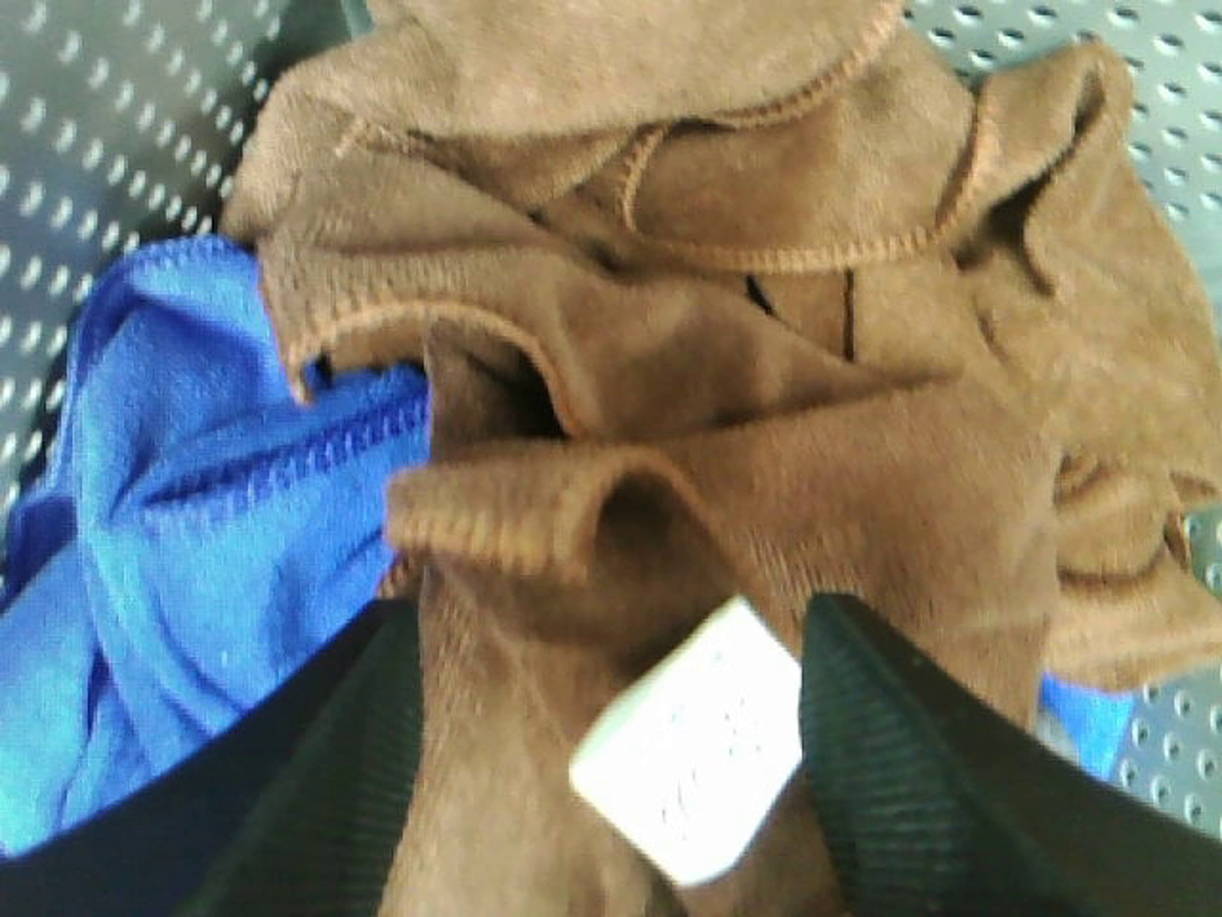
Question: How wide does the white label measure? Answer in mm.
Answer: 37 mm

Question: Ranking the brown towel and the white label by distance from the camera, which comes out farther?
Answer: the brown towel

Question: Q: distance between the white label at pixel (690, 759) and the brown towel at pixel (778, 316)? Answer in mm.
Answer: 102 mm

